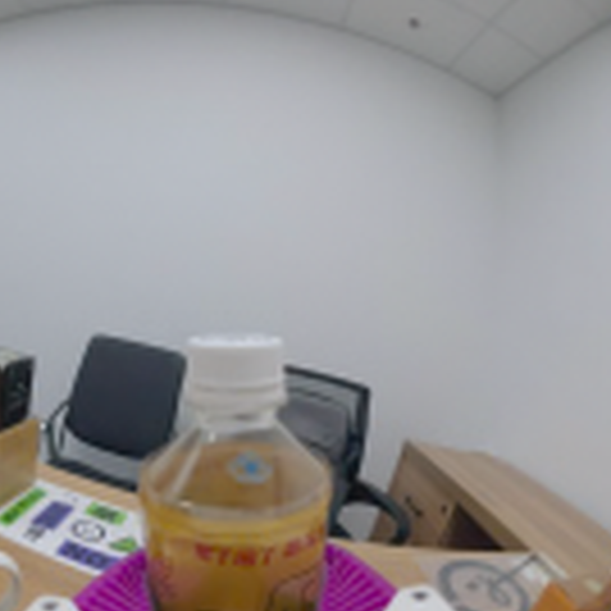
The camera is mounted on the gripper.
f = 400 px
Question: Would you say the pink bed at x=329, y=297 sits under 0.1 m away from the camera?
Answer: I can't tell, because I don't see any pink bed.

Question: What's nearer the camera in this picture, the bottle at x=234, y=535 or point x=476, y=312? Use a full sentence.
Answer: Of the bottle at x=234, y=535 and point x=476, y=312, the lower depth value goes to the bottle at x=234, y=535.

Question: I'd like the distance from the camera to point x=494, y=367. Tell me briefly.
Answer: Point x=494, y=367 sits 1.57 m from the camera.

